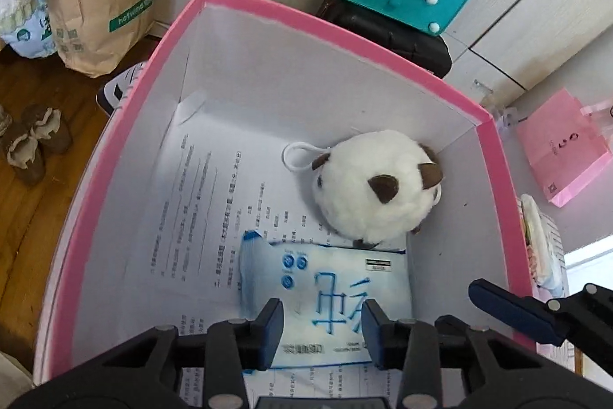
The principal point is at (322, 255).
Estimate the offset from the camera to the round white plush toy in millimeters, expressed along x right, y down, z forward.

(29, -25, 185)

Where is the blue-and-white soft tissue pack located with respect to the camera? Answer as x, y, z in millimeters, with axes x right, y down, z forward.

(5, 42, 204)

